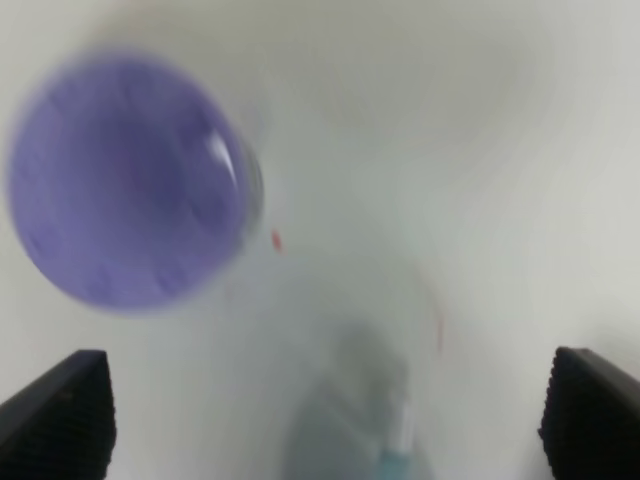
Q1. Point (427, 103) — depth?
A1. approximately 23.5 centimeters

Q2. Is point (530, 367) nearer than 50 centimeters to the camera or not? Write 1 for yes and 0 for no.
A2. 1

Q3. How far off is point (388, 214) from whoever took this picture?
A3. approximately 23.9 centimeters

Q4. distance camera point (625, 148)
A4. approximately 22.6 centimeters

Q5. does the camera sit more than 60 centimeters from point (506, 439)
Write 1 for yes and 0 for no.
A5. 0

